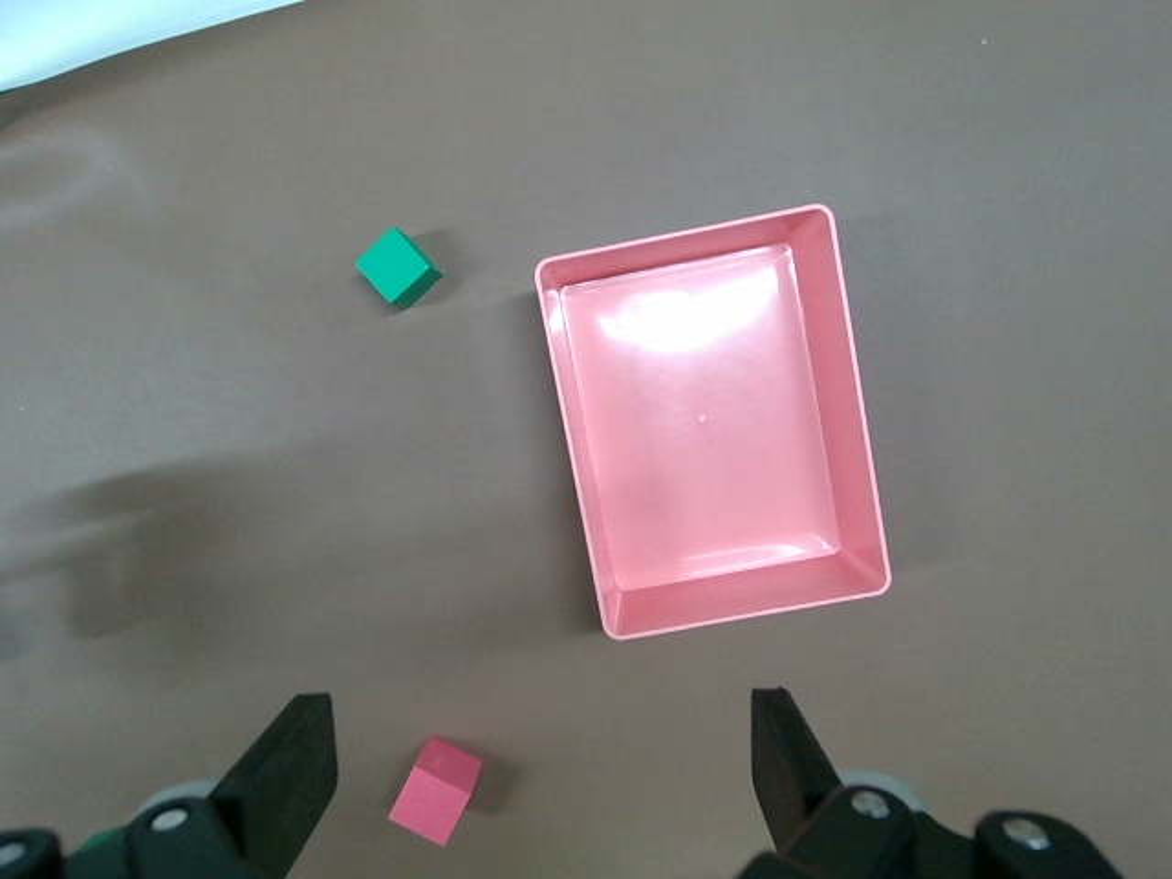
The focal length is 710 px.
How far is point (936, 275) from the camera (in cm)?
64.8
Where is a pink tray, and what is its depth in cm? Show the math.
Pixel: (702, 347)
Edge pixels: (681, 233), (756, 614)
Size in pixels = sqrt((756 - 681)**2 + (614 - 233)**2) = 388 px
Real size ~ 32.6 cm
Depth = focal length * real size / size in pixels = 710 * 32.6 / 388 = 59.7 cm
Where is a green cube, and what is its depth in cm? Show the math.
Pixel: (396, 266)
Edge pixels: (374, 243), (420, 293)
Size in pixels = sqrt((420 - 374)**2 + (293 - 243)**2) = 68 px
Real size ~ 5.7 cm
Depth = focal length * real size / size in pixels = 710 * 5.7 / 68 = 59.5 cm
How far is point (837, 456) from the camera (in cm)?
64.3
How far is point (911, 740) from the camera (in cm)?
69.4
